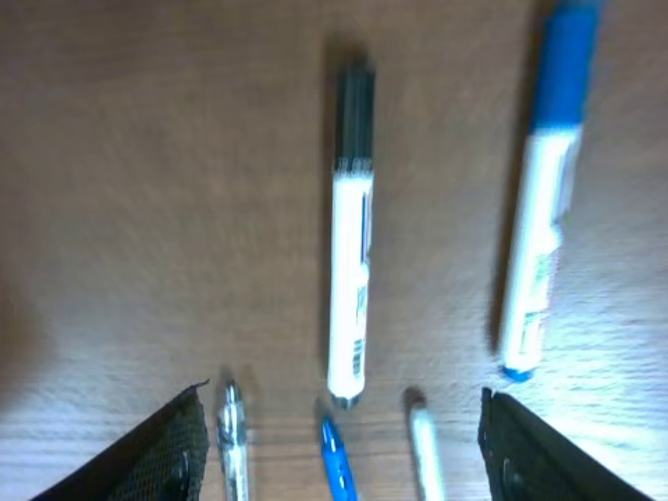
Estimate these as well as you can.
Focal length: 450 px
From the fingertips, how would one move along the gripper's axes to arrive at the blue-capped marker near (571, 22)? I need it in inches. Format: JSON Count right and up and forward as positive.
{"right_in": 3.0, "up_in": 3.1, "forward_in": 4.0}
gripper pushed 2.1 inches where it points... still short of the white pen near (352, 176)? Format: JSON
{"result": true}
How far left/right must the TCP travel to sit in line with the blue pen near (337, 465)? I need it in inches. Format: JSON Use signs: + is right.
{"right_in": -0.2}
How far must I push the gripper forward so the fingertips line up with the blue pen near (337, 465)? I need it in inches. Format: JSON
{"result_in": 3.3}
